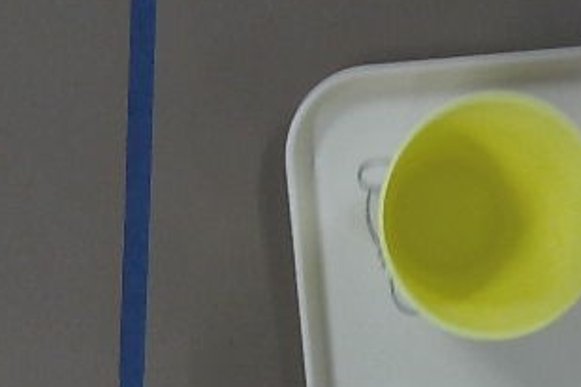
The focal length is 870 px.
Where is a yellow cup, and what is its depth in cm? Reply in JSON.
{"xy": [495, 201], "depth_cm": 36.7}
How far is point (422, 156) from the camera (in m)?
0.35
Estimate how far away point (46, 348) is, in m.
0.35
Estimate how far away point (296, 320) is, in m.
0.36
